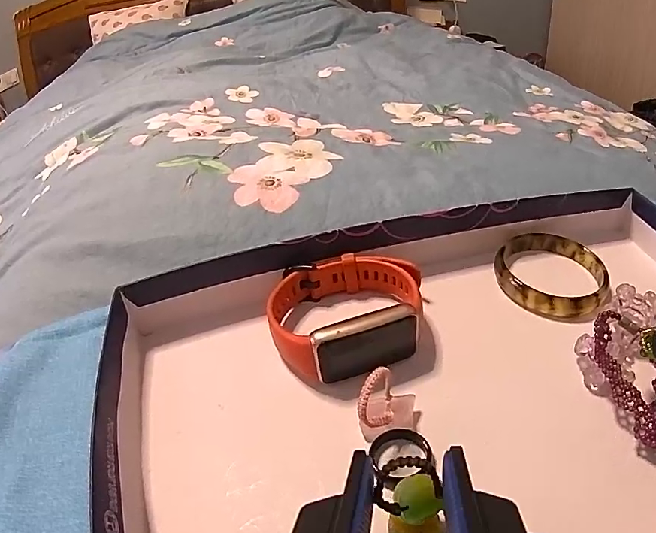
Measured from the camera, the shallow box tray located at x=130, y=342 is 0.196 m away.
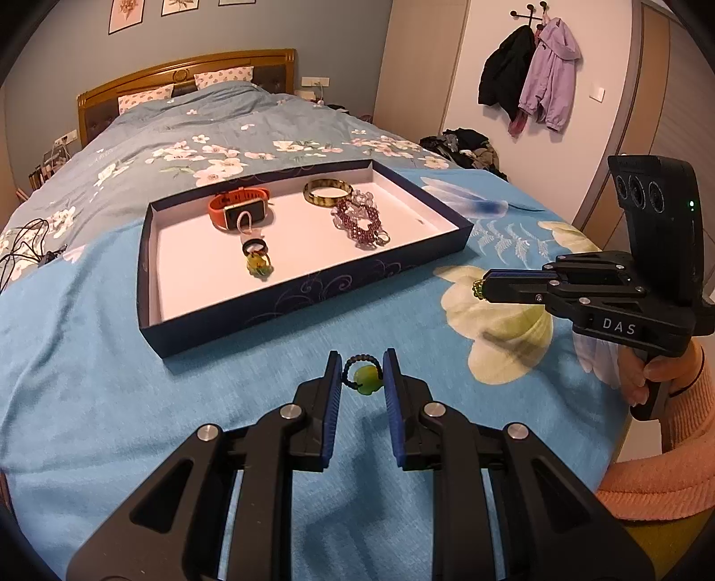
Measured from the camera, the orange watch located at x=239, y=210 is 0.241 m away.
